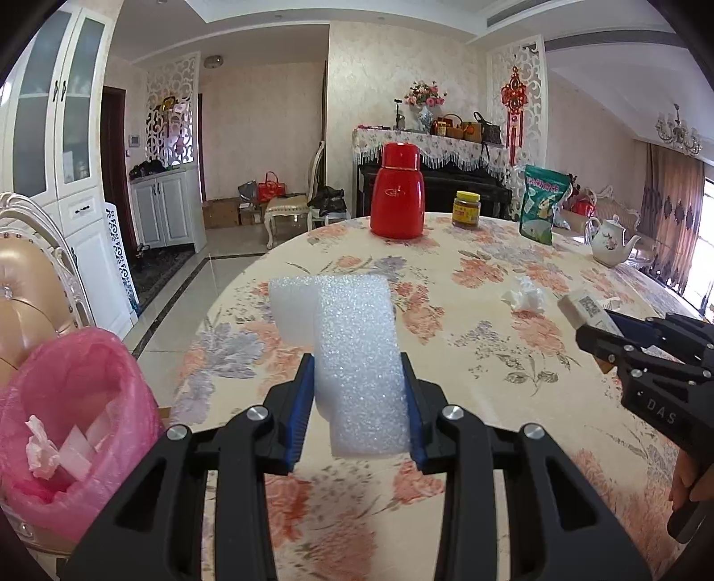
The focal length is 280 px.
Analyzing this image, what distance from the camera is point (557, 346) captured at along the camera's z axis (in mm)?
297

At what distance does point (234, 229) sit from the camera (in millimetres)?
3522

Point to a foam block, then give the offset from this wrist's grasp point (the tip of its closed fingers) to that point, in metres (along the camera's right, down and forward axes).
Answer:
[352, 358], offset (-0.001, -0.008, -0.017)

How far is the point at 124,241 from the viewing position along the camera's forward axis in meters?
2.183

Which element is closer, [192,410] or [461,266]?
[192,410]

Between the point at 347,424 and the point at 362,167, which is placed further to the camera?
the point at 362,167

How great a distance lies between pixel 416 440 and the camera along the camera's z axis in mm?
75

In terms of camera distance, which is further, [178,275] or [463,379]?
[178,275]

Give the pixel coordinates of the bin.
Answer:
(66, 416)

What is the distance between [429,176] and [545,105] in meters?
1.377

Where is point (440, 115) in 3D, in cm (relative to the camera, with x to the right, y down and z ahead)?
(86.7, -182.5, 230.0)

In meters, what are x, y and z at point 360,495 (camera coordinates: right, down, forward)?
(0.003, 0.140, 0.154)

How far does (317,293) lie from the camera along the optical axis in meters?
0.132

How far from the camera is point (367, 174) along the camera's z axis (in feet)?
7.066

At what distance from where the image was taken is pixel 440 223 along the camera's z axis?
2.680 ft

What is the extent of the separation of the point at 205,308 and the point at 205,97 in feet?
11.129

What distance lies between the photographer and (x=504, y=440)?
68mm

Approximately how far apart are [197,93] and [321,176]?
1885 millimetres

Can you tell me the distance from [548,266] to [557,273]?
45mm
